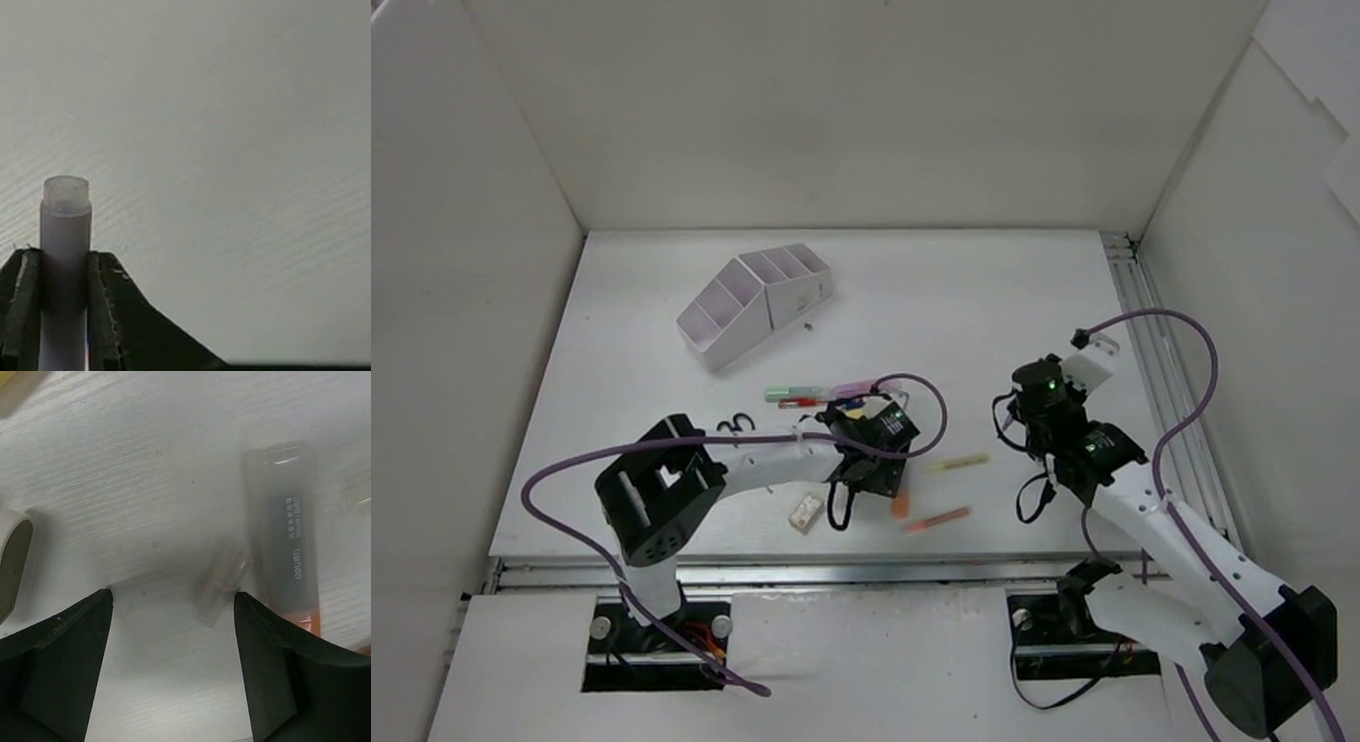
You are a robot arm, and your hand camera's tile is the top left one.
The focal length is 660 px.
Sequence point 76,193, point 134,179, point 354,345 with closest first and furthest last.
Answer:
point 76,193
point 354,345
point 134,179

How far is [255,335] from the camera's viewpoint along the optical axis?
0.293 m

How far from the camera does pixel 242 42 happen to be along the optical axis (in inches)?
12.43

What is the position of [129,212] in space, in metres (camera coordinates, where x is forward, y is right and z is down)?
(0.309, -0.027, 0.013)

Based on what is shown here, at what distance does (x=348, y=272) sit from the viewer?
29.2 centimetres

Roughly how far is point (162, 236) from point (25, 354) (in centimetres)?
20.3

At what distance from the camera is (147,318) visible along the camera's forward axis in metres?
0.102

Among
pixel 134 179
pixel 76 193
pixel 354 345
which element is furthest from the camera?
pixel 134 179

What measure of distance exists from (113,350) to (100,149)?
0.233m

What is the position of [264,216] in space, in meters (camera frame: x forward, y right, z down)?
(0.301, 0.034, 0.014)

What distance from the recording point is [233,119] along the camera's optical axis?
31.0 centimetres

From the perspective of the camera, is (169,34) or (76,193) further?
(169,34)

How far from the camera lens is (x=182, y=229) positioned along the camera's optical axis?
0.305 metres

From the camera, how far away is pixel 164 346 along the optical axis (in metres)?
0.090

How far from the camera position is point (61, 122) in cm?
32.2

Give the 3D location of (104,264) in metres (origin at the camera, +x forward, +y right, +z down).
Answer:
(0.131, -0.016, 0.016)

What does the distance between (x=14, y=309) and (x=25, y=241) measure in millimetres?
218

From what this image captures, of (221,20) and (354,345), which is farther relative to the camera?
(221,20)

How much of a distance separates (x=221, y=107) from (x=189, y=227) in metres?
0.058

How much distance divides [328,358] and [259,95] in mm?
117

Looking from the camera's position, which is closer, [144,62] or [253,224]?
[253,224]

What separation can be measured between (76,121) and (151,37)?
0.180 feet

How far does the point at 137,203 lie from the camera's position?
0.310m
